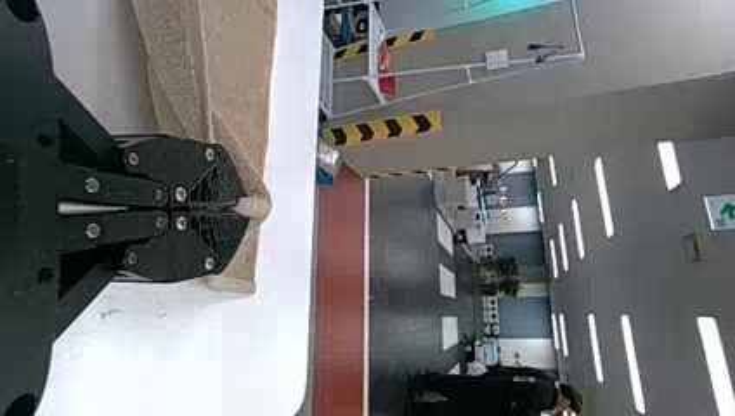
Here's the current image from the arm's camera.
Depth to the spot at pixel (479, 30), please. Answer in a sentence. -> Seen from the camera, the spot at pixel (479, 30) lies at a depth of 236 centimeters.
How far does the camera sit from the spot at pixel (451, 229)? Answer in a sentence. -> Relative to the camera, the spot at pixel (451, 229) sits at a depth of 861 centimeters.
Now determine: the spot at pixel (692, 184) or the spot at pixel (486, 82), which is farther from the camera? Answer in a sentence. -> Of the two, the spot at pixel (692, 184) and the spot at pixel (486, 82), the farther is the spot at pixel (692, 184).
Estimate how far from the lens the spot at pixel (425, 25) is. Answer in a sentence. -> In this image, the depth of the spot at pixel (425, 25) is roughly 252 centimeters.
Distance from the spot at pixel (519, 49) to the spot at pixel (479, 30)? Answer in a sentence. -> The distance from the spot at pixel (479, 30) to the spot at pixel (519, 49) is 29 centimeters.
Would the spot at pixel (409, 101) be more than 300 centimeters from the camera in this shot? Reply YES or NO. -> NO
